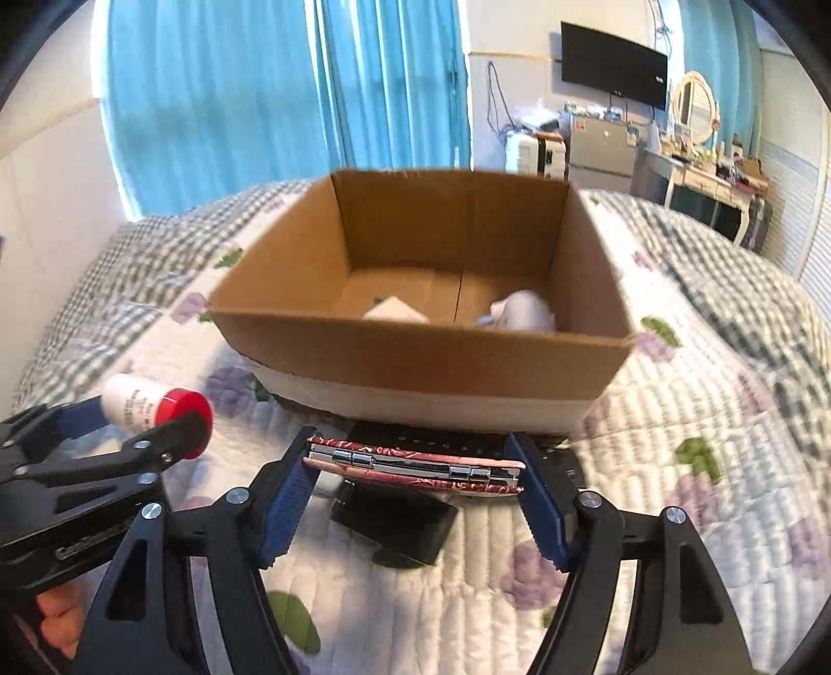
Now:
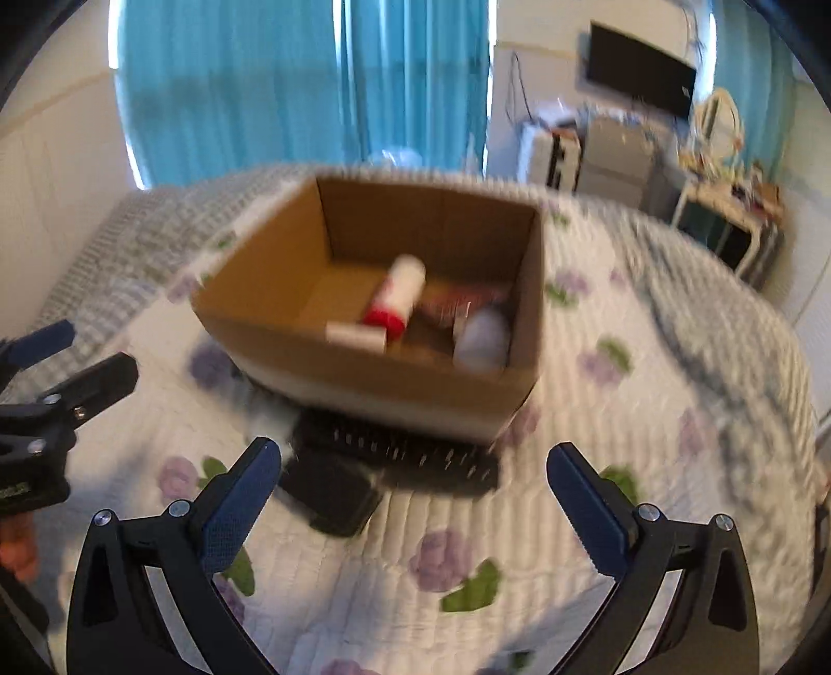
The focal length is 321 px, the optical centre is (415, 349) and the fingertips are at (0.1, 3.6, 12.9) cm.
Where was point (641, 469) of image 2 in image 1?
[713, 437]
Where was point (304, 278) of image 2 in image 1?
[325, 284]
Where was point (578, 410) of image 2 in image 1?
[644, 390]
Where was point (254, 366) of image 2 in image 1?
[286, 379]
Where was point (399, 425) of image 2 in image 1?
[464, 427]
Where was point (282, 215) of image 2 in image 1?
[294, 216]
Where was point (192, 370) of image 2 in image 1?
[209, 397]
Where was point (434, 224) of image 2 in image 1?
[465, 215]
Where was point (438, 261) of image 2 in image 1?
[470, 257]
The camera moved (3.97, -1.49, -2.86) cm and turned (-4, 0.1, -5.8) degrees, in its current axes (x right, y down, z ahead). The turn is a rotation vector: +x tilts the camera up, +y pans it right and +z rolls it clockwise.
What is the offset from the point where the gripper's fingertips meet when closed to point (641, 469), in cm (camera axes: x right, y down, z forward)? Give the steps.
Match in image 1: (713, 437)
Lens distortion: too large to triangulate
Estimated depth ≈ 18.2 cm
Right of the camera ≈ 16.8 cm
Down from the camera ≈ 9.0 cm
Offset = (right, down, depth) - fingertips = (16.8, 9.0, 18.2) - (0.1, 3.6, 12.9) = (16.7, 5.4, 5.3) cm
Between the fingers? no
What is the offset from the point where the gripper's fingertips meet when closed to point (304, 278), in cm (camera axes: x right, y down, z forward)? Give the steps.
Match in image 1: (325, 284)
Lens distortion: too large to triangulate
Estimated depth ≈ 30.4 cm
Right of the camera ≈ -11.2 cm
Down from the camera ≈ -7.2 cm
Offset = (right, down, depth) - fingertips = (-11.2, -7.2, 30.4) - (0.1, 3.6, 12.9) = (-11.3, -10.8, 17.5) cm
Between the fingers? no
